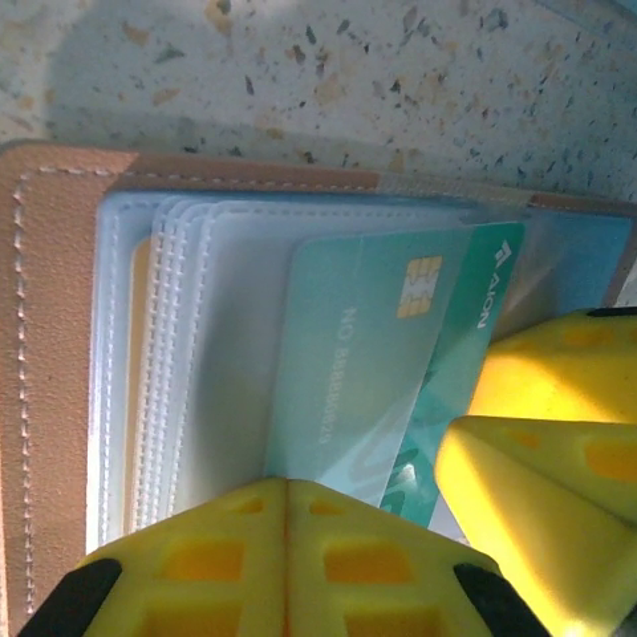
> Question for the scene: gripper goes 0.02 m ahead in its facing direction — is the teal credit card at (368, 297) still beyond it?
no
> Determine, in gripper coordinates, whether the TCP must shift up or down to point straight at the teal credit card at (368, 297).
up
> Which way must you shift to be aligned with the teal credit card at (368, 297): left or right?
right
